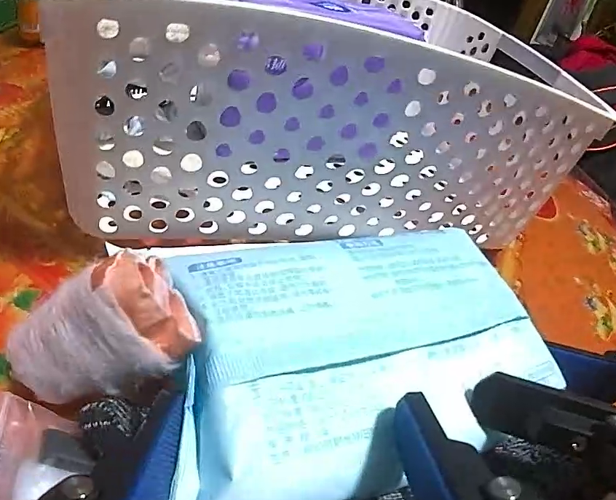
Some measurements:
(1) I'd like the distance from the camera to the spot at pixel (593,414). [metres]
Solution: 0.108 metres
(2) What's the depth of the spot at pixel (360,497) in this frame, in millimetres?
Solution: 106 millimetres
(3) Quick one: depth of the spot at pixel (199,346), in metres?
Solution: 0.113 metres
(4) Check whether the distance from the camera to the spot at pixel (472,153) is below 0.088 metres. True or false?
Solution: false
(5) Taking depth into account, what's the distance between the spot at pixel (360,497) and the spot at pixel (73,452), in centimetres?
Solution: 8.5 centimetres
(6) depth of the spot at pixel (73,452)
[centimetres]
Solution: 11.1 centimetres
